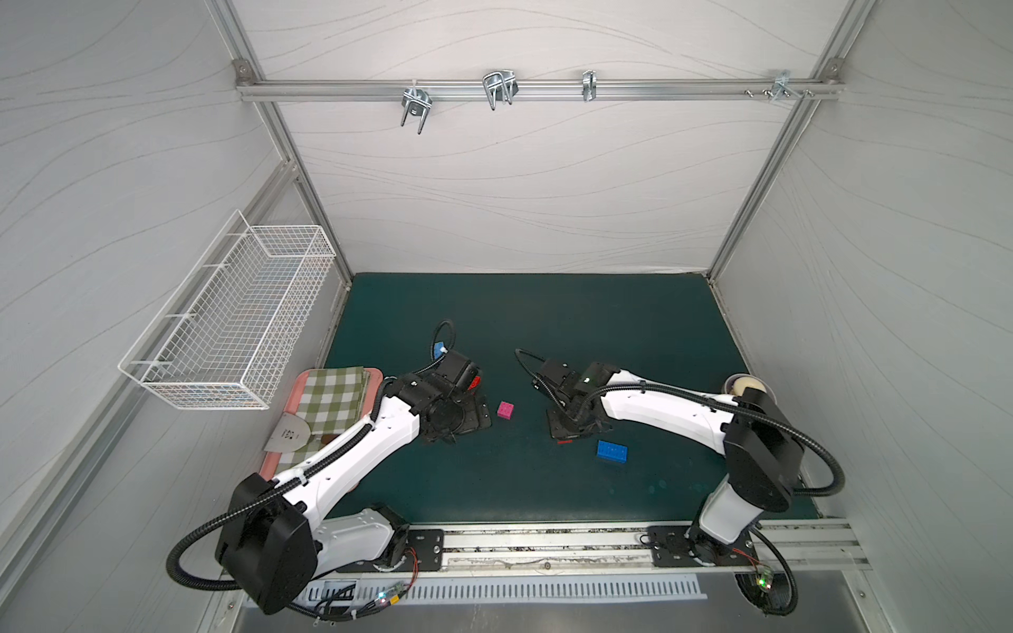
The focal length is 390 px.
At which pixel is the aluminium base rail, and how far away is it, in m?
(550, 547), 0.765 m
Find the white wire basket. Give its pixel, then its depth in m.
(268, 281), 0.778 m
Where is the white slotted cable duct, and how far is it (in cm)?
(373, 591), 71.0 cm
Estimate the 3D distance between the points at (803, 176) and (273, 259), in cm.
121.6
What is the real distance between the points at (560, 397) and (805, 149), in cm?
84.4
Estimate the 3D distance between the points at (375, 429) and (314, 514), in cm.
11.5
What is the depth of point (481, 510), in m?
0.802
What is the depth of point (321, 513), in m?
0.432
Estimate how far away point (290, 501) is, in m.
0.413
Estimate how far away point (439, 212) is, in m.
1.096
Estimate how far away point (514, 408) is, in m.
0.938
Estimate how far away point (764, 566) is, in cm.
73.2
